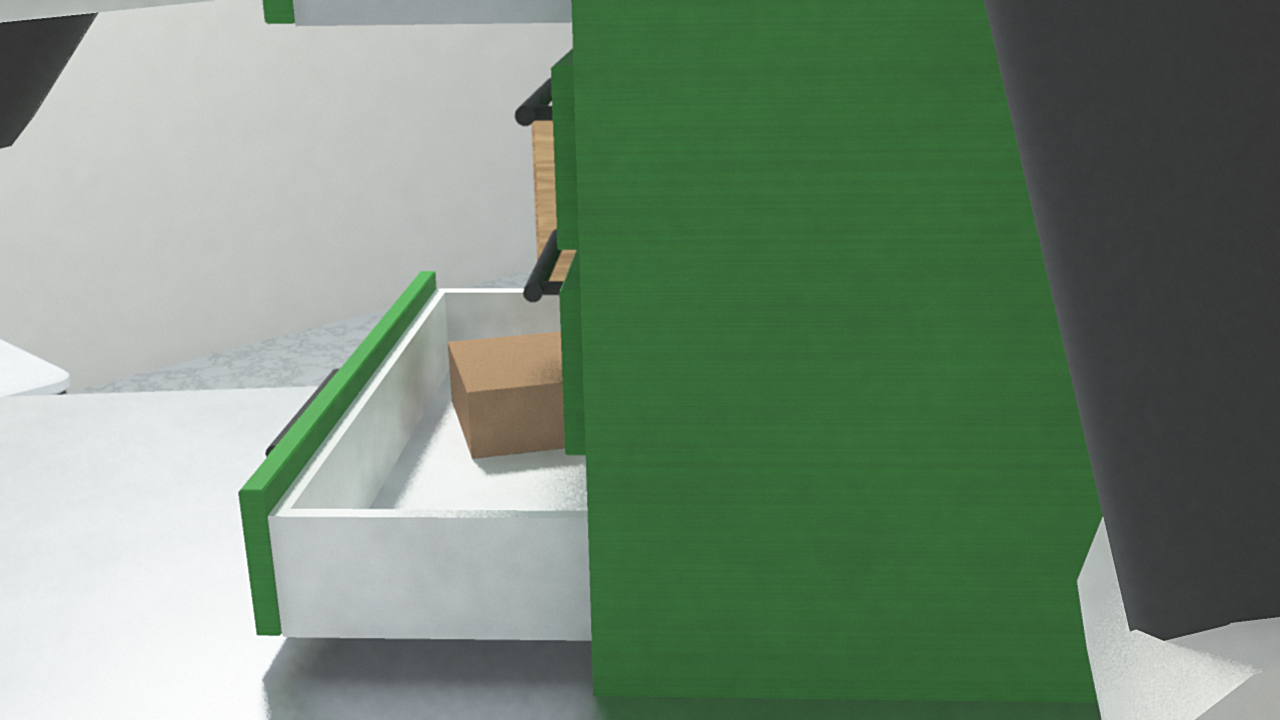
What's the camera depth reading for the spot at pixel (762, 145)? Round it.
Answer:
~20 in
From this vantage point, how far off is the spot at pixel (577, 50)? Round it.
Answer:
~19 in
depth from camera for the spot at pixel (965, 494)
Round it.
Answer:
~21 in
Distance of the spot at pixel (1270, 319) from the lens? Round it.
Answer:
~9 in
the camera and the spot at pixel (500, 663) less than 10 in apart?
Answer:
no
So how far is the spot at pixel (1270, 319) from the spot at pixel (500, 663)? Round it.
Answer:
~18 in
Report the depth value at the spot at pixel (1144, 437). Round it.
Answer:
~9 in
